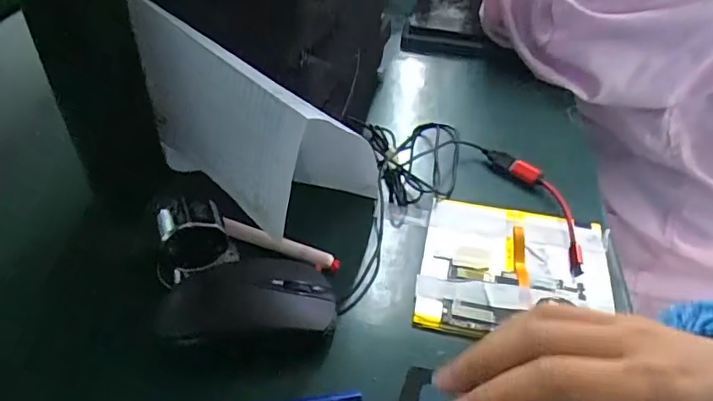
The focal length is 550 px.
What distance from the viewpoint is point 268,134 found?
32.5 centimetres

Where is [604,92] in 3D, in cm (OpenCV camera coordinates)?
(26.8, -11.7, 60.0)

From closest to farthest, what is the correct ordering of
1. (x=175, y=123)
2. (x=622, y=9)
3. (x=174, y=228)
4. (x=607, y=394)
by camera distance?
(x=607, y=394), (x=174, y=228), (x=175, y=123), (x=622, y=9)

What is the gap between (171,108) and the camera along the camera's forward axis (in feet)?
1.27

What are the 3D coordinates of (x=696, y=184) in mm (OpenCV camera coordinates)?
(443, -20, 721)

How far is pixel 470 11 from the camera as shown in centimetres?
68.7

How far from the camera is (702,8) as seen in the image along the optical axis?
22.58 inches

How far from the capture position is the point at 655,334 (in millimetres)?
220

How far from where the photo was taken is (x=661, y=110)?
64.4 cm

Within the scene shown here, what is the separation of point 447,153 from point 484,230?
3.78 inches

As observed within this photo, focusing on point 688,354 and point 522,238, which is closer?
point 688,354

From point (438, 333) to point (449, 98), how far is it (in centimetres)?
31.5

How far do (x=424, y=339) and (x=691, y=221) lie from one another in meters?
0.58

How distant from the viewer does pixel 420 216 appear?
0.43 meters

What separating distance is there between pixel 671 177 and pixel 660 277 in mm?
218

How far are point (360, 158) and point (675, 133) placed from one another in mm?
467

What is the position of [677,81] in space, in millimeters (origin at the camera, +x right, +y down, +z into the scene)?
(351, -130, 606)

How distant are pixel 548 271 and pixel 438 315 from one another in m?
0.09

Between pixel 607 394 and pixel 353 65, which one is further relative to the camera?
pixel 353 65

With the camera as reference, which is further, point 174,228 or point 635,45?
point 635,45

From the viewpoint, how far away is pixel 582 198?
29.32 inches

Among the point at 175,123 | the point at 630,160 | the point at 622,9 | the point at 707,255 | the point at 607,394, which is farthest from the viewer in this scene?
the point at 707,255

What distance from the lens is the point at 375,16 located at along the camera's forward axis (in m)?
0.59
